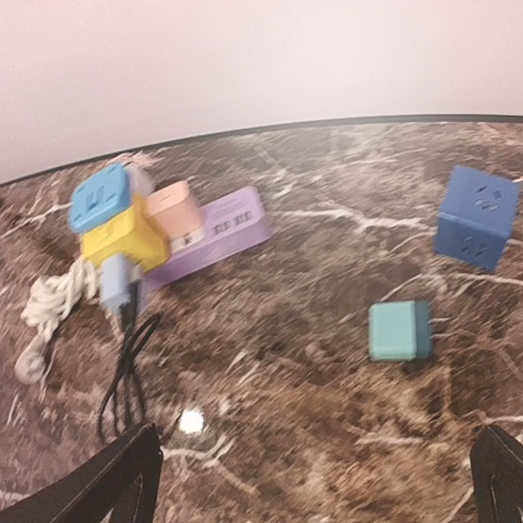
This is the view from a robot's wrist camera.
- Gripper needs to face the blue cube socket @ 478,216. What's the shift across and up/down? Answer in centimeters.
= right 12.3, up 0.4
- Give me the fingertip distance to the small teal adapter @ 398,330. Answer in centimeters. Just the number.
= 18.6
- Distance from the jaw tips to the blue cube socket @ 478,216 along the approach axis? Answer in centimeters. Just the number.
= 19.4
